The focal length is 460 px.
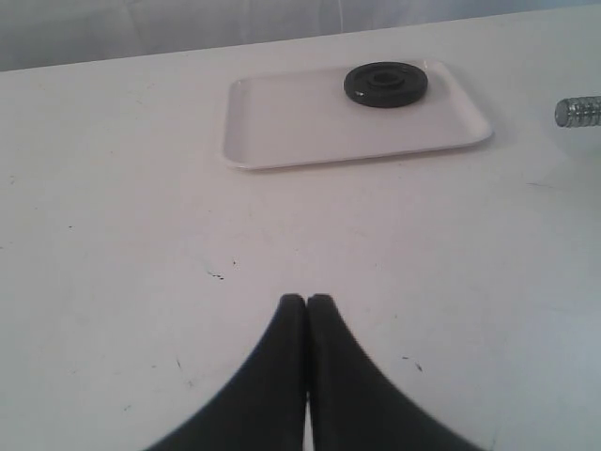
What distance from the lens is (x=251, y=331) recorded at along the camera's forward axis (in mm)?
296

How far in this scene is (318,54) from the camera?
628 mm

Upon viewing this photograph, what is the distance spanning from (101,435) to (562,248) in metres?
0.318

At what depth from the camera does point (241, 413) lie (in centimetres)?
6.8

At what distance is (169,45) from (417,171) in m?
0.470

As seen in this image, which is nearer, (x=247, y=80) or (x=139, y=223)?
(x=139, y=223)

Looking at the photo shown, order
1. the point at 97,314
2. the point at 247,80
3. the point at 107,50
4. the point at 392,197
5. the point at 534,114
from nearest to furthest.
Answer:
the point at 97,314 < the point at 392,197 < the point at 534,114 < the point at 247,80 < the point at 107,50

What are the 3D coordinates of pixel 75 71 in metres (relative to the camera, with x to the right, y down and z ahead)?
(-0.306, -0.181, 0.638)

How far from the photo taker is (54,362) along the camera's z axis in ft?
0.958

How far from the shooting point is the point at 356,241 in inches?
13.73

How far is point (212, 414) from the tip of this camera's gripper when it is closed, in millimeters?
54

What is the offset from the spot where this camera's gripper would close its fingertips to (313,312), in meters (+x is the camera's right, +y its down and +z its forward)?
(0.001, -0.008, -0.016)

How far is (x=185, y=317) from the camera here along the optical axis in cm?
30.9

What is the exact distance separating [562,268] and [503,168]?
0.373 feet

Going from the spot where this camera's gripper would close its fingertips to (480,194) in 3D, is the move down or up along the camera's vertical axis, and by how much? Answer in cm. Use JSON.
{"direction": "up", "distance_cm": 4.1}

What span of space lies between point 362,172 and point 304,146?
0.227 ft

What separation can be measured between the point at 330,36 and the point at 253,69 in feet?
0.500

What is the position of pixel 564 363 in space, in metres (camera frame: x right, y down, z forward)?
(0.151, 0.090, 0.265)

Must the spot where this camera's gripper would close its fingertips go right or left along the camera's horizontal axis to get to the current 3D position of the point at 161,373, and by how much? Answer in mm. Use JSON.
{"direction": "left", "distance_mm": 85}

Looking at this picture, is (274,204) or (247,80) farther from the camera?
(247,80)

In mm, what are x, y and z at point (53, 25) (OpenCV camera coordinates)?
(-355, -258, 675)

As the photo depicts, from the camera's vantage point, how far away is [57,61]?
27.87 inches

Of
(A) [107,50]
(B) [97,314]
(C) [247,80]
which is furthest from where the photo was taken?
(A) [107,50]

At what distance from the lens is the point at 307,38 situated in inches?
27.06

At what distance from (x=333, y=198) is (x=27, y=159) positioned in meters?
0.320

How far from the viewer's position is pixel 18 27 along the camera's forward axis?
26.48 inches

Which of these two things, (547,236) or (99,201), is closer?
(547,236)
